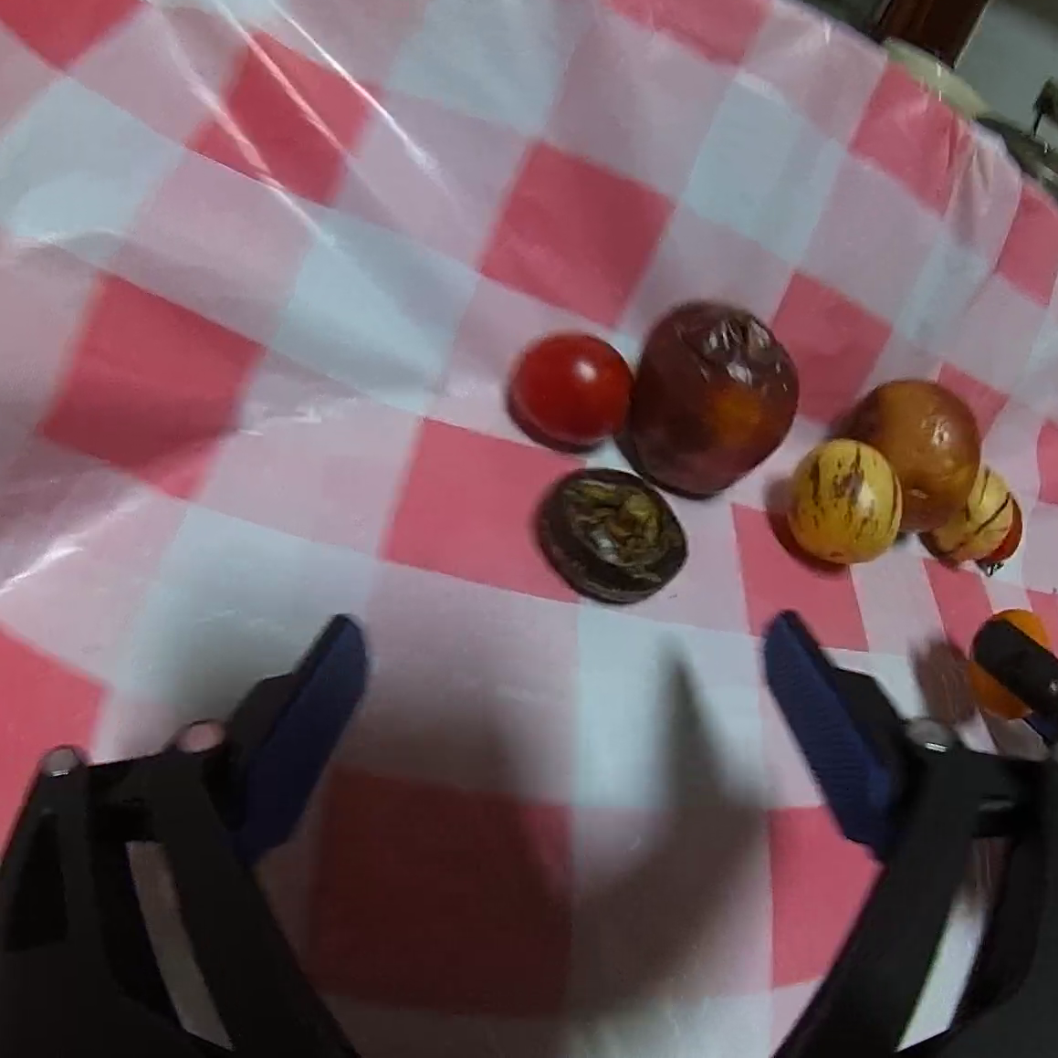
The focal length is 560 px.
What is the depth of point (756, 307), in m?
0.21
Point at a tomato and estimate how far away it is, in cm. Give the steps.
Location: (571, 380)
Opposite edges: (511, 381), (629, 399)
Size in pixels = sqrt((629 - 511)^2 + (399 - 381)^2) = 119 px
True size ≈ 3.9 cm
Distance = focal length * true size / size in pixels = 560 * 3.9 / 119 = 18.4 cm
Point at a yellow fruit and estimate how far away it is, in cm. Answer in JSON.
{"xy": [845, 508], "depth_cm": 17.5}
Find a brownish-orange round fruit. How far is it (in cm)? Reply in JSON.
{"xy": [927, 434], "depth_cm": 19.2}
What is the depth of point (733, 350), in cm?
16.2
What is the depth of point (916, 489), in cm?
19.4
